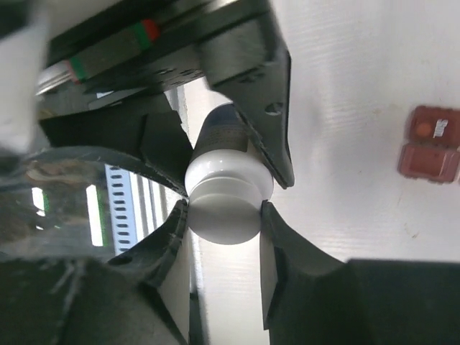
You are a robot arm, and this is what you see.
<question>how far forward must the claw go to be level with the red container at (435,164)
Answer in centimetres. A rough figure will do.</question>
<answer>6</answer>
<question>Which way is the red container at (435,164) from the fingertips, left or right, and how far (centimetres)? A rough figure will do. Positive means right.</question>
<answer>+16</answer>
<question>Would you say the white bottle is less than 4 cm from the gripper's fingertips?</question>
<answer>Yes.</answer>
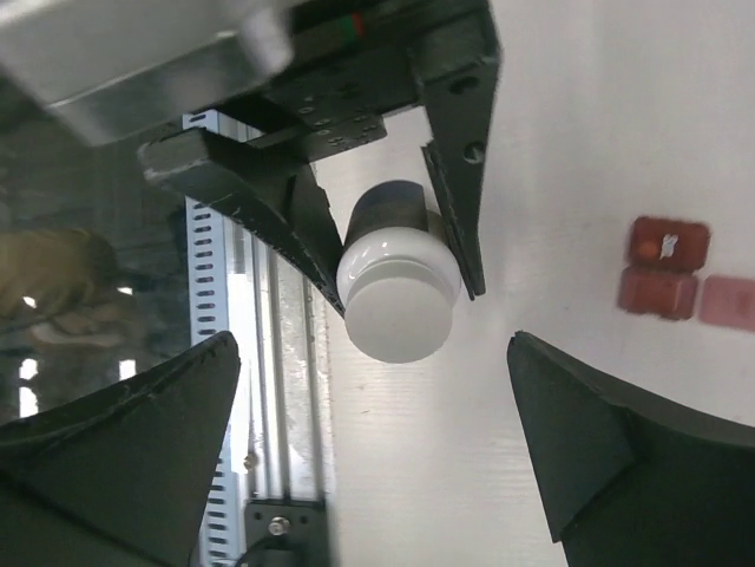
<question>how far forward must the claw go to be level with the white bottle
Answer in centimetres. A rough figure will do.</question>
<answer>2</answer>
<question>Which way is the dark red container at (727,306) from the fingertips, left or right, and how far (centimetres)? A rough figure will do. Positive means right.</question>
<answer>+19</answer>
